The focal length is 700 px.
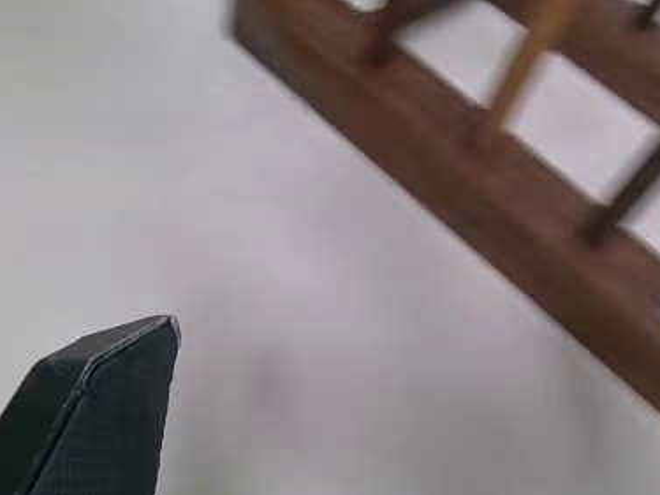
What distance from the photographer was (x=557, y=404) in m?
0.16

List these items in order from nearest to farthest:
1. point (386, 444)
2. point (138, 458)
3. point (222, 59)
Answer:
1. point (138, 458)
2. point (386, 444)
3. point (222, 59)

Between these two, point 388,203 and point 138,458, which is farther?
point 388,203

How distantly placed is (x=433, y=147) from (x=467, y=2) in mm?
99

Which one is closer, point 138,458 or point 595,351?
point 138,458

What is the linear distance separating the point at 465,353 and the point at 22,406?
0.12 m

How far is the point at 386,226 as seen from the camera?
0.18 meters

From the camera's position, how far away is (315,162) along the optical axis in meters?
0.19

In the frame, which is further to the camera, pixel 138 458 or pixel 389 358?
pixel 389 358

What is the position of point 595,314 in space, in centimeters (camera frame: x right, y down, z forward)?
(6.5, 1.6, 16.7)

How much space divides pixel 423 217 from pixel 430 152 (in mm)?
19

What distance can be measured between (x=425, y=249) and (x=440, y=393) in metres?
0.04

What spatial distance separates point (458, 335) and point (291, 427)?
0.164 ft

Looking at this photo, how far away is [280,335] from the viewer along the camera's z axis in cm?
15.6

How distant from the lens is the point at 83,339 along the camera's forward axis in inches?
3.40

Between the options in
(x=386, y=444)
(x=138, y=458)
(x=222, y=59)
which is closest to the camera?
(x=138, y=458)

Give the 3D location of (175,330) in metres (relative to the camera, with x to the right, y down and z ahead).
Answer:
(-0.023, 0.012, 0.102)

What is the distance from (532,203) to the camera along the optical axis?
0.578 ft

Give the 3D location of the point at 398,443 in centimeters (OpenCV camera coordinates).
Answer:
(1.5, 4.2, 14.6)

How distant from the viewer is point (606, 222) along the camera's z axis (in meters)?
0.17

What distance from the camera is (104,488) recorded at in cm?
7.4

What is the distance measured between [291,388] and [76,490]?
0.269 feet

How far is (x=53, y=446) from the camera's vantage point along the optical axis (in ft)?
0.21
